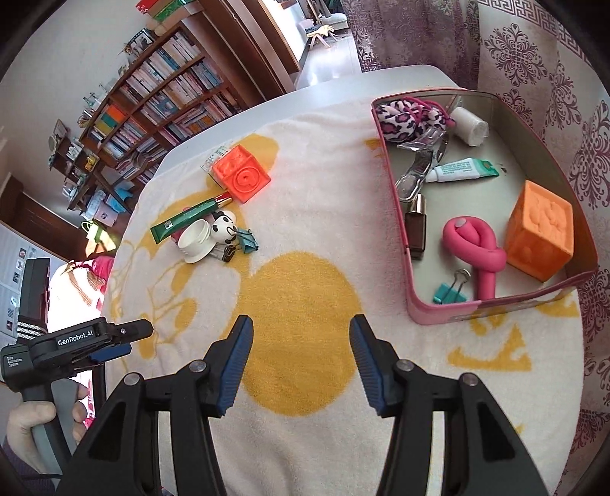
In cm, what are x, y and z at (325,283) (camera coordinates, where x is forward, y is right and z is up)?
(21.3, 2.3, -2.1)

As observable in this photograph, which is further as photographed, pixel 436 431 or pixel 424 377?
pixel 436 431

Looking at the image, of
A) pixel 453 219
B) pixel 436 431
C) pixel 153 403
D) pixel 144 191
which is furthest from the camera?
pixel 144 191

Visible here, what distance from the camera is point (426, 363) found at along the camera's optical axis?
0.149 meters

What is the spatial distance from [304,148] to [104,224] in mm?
3417

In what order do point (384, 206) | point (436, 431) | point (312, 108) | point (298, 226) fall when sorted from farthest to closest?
point (312, 108)
point (298, 226)
point (384, 206)
point (436, 431)

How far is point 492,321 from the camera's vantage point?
0.137m

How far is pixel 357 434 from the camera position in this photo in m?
0.144

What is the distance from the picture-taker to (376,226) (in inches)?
8.50

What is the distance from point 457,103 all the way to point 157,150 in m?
2.038

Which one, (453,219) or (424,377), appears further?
(453,219)

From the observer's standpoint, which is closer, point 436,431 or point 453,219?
point 436,431

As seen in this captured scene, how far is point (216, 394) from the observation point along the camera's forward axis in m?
0.067

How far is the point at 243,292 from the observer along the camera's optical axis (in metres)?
0.246

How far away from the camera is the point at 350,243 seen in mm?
220

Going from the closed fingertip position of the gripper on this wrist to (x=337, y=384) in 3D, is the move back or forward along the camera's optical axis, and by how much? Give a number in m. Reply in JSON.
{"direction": "forward", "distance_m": 0.040}

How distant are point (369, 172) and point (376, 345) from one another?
0.702 ft

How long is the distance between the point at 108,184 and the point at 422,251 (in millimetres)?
2600

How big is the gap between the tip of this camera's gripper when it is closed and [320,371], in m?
0.077

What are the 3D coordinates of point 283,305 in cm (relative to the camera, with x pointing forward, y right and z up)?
(22.1, -1.6, -4.3)

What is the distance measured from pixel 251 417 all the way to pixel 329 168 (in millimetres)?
290

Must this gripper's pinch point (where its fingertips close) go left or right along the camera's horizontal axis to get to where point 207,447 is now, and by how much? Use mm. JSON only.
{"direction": "left", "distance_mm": 26}

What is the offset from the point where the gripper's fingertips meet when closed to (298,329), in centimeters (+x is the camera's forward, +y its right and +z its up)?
(7.5, -0.3, -2.5)

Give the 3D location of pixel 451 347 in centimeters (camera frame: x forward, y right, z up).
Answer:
(14.5, 11.8, -6.7)

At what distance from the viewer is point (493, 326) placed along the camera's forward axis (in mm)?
134

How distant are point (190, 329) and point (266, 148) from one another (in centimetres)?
29.3

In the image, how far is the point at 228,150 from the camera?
1.029ft
